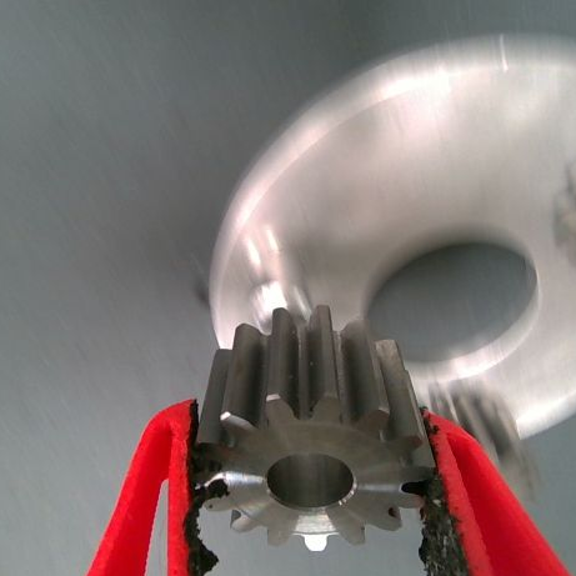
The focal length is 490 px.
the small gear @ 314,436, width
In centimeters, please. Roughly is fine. 4 cm
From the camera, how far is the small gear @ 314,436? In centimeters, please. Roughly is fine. 8 cm
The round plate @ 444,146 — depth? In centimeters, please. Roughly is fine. 12 cm
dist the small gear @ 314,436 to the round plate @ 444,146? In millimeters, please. 83 mm
